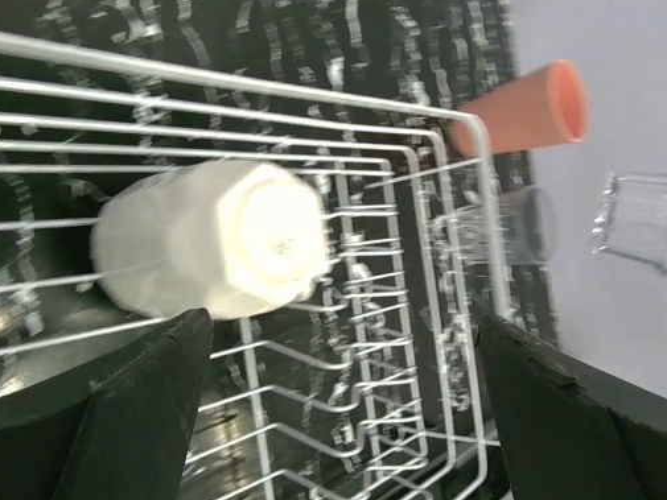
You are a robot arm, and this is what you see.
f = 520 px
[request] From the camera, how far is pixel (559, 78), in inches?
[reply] Looks like 21.1 in.
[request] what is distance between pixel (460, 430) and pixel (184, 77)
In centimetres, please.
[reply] Roughly 45.8 cm.
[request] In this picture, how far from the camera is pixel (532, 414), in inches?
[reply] Somewhere near 4.1 in.
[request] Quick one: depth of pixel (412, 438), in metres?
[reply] 0.476 m, roughly.
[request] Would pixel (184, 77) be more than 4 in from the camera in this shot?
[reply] Yes.
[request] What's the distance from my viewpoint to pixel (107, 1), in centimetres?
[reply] That's 33.1 cm.
